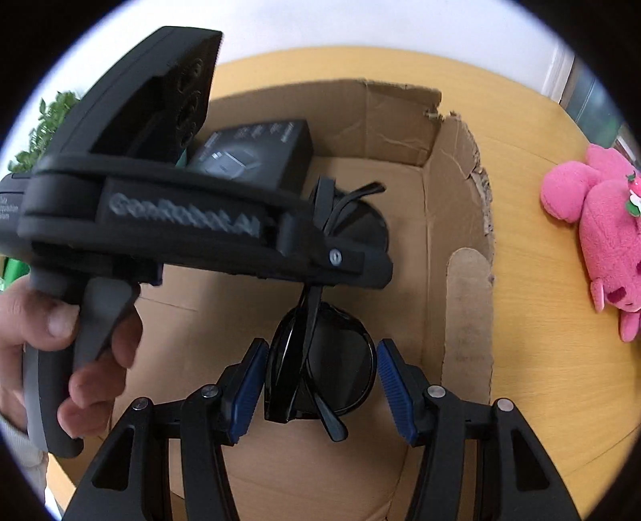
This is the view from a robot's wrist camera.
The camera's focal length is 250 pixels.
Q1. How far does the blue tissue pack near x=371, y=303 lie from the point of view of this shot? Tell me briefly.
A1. There isn't a blue tissue pack in this view.

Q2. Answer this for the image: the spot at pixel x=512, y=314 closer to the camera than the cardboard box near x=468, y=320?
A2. No

